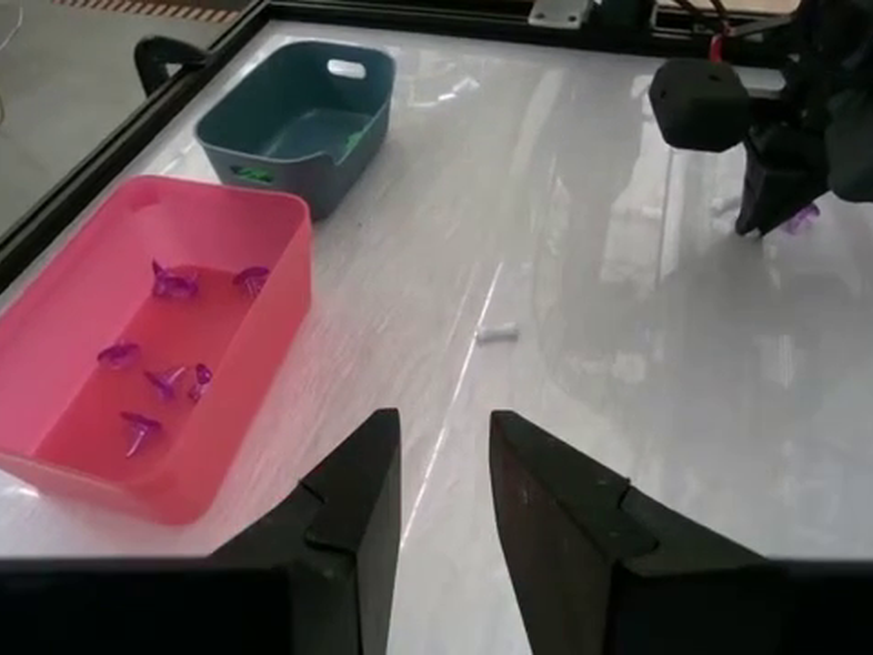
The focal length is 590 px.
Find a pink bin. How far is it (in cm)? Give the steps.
Pixel: (22, 364)
Opposite edges: (37, 275), (267, 392)
Size in the image = √((267 - 37)² + (392 - 275)²) = 258 px
Physical size ≈ 13.6 cm
Depth = focal length × physical size / size in the image = 590 × 13.6 / 258 = 31.1 cm
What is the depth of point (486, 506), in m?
0.284
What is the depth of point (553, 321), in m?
0.353
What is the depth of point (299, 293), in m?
0.343
